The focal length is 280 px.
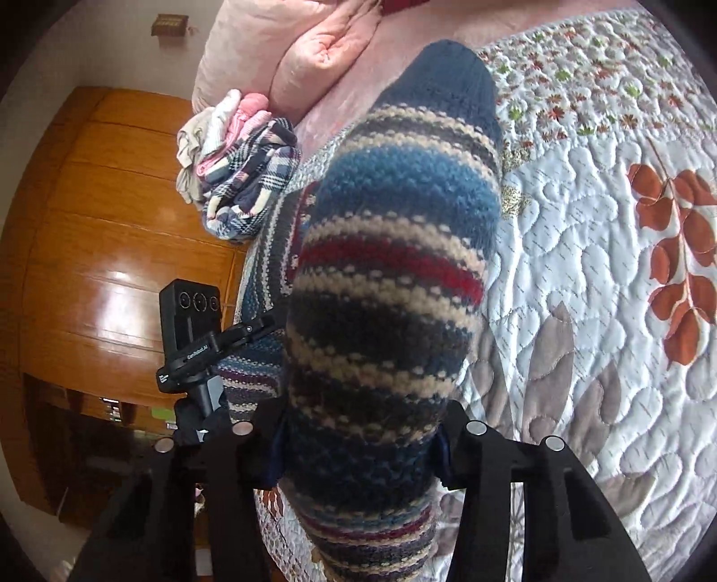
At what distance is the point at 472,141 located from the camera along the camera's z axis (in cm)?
8.2

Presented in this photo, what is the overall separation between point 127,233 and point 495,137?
2.033m

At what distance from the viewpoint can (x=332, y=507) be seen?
7.6 cm

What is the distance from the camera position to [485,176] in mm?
83

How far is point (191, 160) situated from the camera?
520mm

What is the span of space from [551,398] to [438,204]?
110 millimetres

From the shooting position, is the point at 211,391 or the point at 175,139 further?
the point at 175,139

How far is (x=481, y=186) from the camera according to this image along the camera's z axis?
81 mm

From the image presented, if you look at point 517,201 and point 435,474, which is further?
point 517,201

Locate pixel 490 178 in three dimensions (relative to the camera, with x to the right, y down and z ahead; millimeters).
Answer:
(48, -46, 84)

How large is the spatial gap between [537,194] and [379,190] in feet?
0.368

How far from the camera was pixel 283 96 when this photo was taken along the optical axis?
1.698 ft

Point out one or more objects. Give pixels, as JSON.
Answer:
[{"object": "quilt", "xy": [604, 313]}, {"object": "pink blanket", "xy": [313, 53]}, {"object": "wooden wardrobe", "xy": [112, 223]}]

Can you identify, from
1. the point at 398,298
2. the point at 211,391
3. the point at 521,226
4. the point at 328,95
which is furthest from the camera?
the point at 328,95

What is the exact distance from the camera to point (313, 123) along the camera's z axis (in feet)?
1.764

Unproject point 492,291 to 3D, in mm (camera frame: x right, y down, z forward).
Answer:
(77, -8, 146)

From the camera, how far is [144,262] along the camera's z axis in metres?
1.380

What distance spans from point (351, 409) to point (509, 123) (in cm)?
20.7
